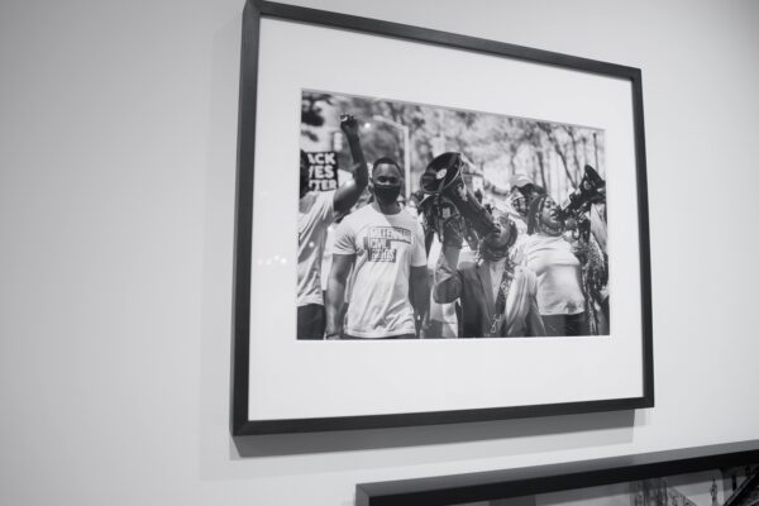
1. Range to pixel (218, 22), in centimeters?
84.3
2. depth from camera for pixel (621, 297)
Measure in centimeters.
97.6
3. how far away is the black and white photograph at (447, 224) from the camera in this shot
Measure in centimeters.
87.8
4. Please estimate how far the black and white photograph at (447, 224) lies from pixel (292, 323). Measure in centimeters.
24.3
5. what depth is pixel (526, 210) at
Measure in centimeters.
92.5
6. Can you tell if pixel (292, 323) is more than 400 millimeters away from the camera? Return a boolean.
True
